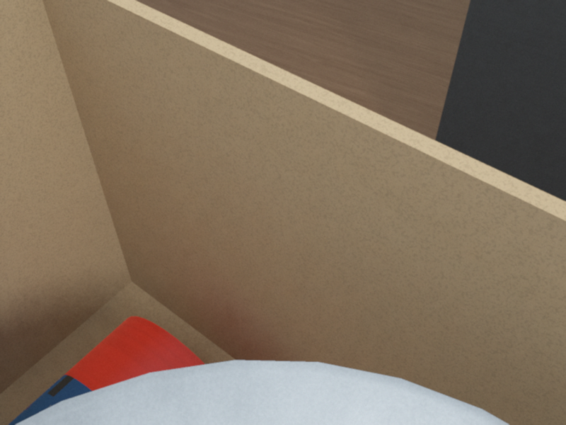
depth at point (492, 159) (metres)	1.51
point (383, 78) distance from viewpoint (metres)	2.11
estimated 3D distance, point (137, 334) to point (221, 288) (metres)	0.05
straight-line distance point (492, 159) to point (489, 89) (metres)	0.20
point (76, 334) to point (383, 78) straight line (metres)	1.88
